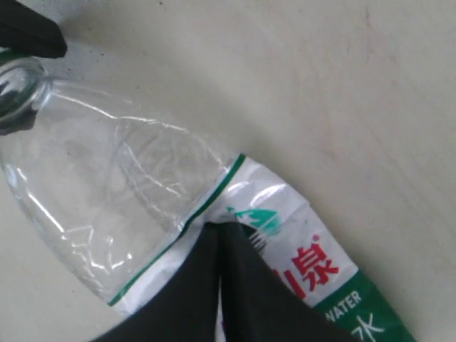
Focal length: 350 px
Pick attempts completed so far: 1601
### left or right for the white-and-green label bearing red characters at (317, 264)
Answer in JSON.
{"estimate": "right"}

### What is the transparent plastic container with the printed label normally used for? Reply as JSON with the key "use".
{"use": "holding drinking water"}

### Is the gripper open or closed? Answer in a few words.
It looks open.

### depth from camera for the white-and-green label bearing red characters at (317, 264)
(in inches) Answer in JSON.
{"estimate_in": 4.0}

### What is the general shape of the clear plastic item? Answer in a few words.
Long, crumpled bottle shape.

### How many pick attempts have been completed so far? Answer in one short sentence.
So far, 1601 pick attempts have been completed.

